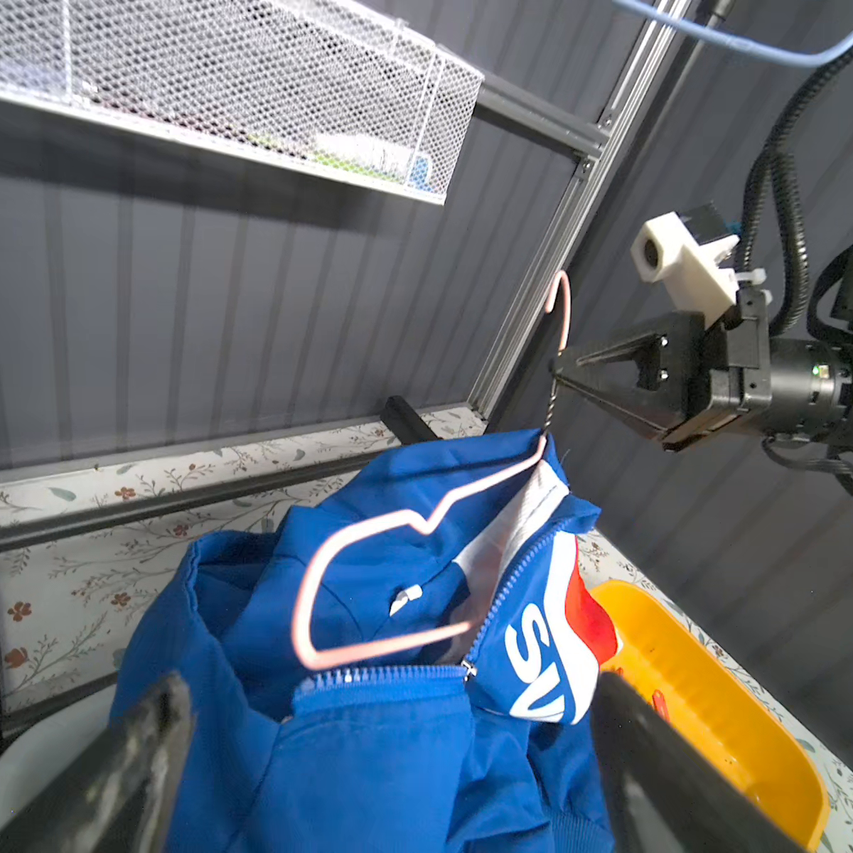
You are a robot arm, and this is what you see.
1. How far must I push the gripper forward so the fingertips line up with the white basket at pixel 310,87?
Around 0.388 m to go.
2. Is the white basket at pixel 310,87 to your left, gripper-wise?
Yes.
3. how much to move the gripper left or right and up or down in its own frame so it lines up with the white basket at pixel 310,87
Move 0.057 m to the left and 0.141 m up.
